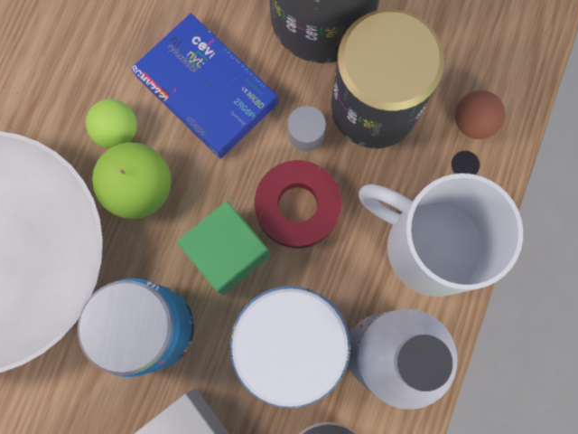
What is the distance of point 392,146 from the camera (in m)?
0.576

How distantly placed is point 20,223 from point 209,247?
6.59 inches

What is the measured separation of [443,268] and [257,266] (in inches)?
5.93

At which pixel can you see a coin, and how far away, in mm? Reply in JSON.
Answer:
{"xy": [465, 163], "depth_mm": 571}

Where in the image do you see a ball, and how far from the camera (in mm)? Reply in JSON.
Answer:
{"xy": [111, 123], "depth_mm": 541}

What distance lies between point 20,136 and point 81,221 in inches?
3.09

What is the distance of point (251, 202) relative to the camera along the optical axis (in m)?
0.569

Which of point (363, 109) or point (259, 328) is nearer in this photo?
point (259, 328)

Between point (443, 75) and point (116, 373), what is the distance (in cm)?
35.7

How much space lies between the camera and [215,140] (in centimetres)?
55.4

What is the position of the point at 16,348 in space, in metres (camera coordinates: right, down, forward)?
(-0.207, 0.100, 0.530)

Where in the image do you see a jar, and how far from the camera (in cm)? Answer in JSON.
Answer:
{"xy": [290, 346], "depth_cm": 40.8}

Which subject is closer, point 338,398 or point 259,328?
point 259,328

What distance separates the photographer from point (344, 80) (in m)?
0.474

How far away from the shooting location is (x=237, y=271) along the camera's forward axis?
20.11 inches

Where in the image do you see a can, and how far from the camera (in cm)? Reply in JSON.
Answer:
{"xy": [385, 77], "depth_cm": 47.0}

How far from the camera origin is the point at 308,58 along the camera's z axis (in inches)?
22.67

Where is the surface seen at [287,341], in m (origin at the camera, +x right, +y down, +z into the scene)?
(-0.001, 0.074, 0.409)

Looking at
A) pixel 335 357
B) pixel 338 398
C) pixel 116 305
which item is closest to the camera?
pixel 335 357

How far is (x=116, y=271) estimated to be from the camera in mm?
561

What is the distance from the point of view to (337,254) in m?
0.561
